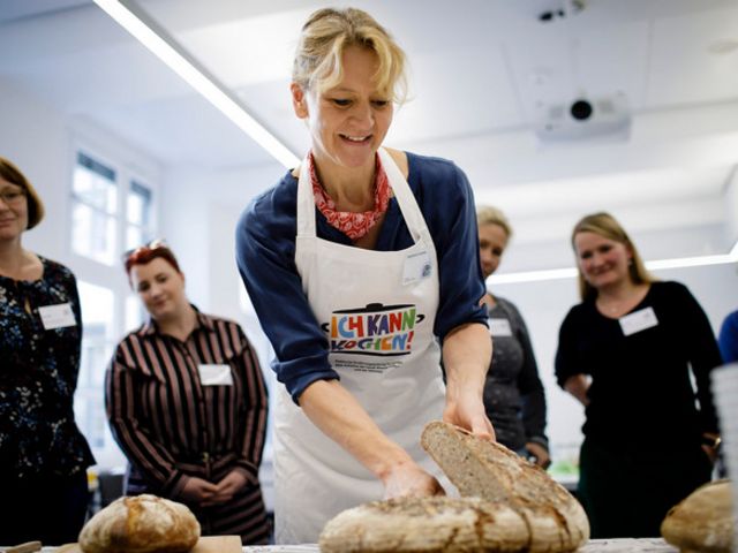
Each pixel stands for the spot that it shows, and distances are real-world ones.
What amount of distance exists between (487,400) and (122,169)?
5728 mm

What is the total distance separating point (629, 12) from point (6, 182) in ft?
13.2

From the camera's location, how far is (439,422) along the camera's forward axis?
135cm

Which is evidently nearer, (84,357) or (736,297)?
(84,357)

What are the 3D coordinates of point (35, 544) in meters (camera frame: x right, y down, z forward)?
(-0.60, 0.48, 1.39)

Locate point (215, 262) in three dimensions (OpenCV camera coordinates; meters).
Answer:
(-1.69, -0.16, 8.52)

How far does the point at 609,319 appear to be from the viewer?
10.3 ft

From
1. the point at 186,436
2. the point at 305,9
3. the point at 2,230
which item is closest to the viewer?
the point at 2,230

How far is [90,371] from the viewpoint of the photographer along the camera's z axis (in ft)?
24.1

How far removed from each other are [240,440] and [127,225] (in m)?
5.31

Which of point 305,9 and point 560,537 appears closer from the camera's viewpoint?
point 560,537

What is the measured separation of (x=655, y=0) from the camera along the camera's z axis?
493 centimetres

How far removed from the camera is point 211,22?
4852mm

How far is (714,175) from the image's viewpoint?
9.08 m

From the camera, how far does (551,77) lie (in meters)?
6.39

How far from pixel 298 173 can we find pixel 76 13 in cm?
415

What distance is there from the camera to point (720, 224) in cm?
1066

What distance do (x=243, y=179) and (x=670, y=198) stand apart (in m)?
5.43

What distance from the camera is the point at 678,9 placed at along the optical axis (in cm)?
502

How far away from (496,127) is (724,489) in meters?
6.98

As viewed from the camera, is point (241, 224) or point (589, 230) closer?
point (241, 224)

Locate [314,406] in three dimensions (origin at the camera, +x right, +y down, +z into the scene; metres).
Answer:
(-0.11, 0.25, 1.49)

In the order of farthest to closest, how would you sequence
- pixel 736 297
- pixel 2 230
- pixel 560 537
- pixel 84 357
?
pixel 736 297, pixel 84 357, pixel 2 230, pixel 560 537
